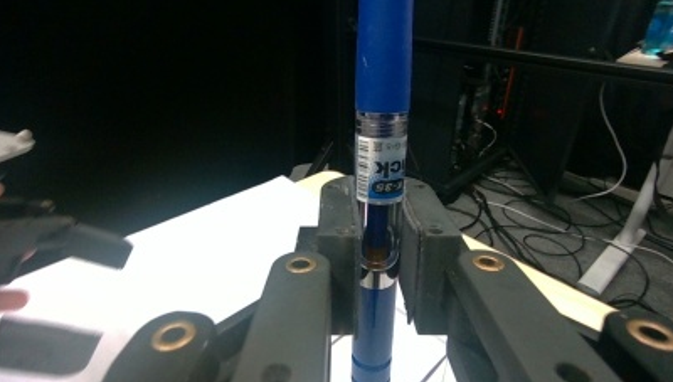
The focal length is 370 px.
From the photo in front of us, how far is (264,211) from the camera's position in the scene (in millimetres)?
480

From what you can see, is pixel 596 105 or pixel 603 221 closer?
pixel 596 105

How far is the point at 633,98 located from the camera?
136.5 centimetres

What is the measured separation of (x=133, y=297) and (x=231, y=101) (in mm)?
887

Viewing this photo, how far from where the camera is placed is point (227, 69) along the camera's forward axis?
3.613 ft

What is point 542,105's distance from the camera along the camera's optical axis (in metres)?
1.563

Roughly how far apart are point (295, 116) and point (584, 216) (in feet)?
4.368

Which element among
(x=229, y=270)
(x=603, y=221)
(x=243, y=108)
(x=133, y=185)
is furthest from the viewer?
(x=603, y=221)

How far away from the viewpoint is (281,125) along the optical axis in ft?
4.357

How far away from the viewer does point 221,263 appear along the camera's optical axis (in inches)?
15.48

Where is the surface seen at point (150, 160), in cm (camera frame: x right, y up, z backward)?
(-50.6, 8.3, -99.7)

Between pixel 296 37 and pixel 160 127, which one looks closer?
pixel 160 127

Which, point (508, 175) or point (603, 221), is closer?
point (603, 221)

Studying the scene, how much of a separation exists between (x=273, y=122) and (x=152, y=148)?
42.8cm

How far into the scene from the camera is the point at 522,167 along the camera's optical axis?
5.618 ft

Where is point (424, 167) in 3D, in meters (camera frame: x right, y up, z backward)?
(0.386, 0.103, -1.595)

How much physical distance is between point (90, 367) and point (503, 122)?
1.942m

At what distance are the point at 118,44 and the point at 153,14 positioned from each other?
0.117m

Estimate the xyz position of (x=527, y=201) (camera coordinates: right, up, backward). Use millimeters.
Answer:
(902, -48, -1712)

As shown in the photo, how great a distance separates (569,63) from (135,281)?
952 millimetres

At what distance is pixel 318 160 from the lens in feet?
4.739

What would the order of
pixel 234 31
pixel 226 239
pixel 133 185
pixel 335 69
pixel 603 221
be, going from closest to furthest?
pixel 226 239, pixel 133 185, pixel 234 31, pixel 335 69, pixel 603 221

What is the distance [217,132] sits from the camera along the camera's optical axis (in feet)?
3.716
